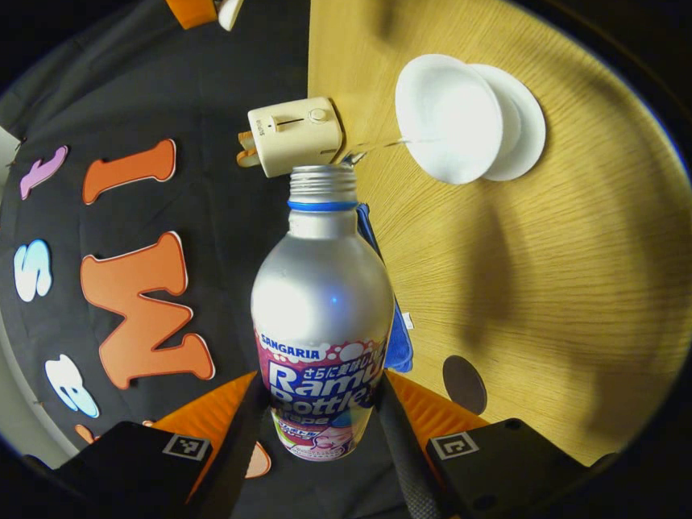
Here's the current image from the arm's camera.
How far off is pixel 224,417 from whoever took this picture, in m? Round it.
Estimated at 0.08m.

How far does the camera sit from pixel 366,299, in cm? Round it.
The camera is 9cm from pixel 366,299.

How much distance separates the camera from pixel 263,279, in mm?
97mm from the camera.

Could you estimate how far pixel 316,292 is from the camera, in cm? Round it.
Estimated at 9cm.

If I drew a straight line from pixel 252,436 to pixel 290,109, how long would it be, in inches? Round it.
Close to 22in.

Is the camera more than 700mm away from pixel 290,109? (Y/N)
N

